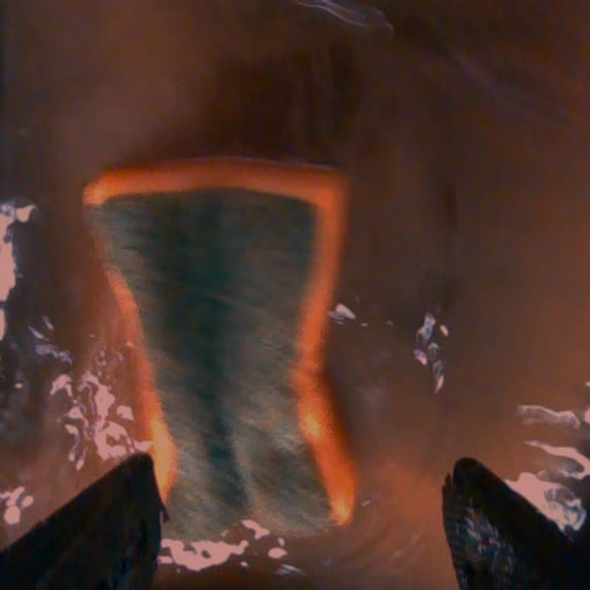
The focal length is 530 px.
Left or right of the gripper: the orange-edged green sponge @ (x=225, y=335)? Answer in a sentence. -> Measured against the claw, the orange-edged green sponge @ (x=225, y=335) lies left.
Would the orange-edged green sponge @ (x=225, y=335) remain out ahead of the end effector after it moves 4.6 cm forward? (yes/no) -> no
